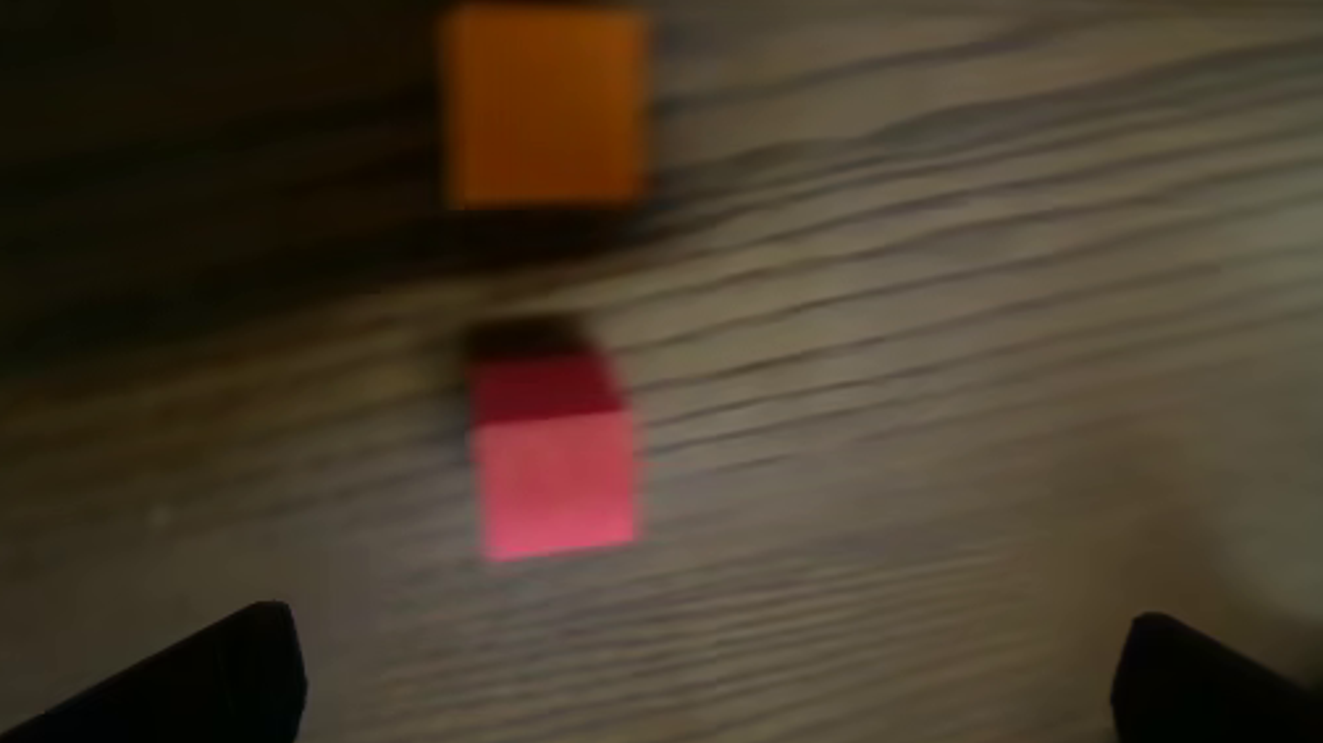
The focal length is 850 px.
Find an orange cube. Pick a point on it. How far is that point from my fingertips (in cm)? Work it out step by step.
Where the fingertips would meet: pixel (700, 663), depth ≈ 9.6 cm
Orange cube: pixel (544, 61), depth ≈ 11.6 cm
Ahead = object depth - fingertip depth = 11.6 - 9.6 = 2.0 cm
Right of the fingertips ≈ -2.1 cm
Down from the fingertips ≈ -7.5 cm
Distance = sqrt(ahead^2 + right^2 + down^2) = sqrt(2.0^2 + (-2.1)^2 + (-7.5)^2) = 8.0 cm
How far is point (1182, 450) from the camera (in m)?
0.214
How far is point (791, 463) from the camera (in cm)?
18.2
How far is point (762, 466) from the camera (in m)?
0.180
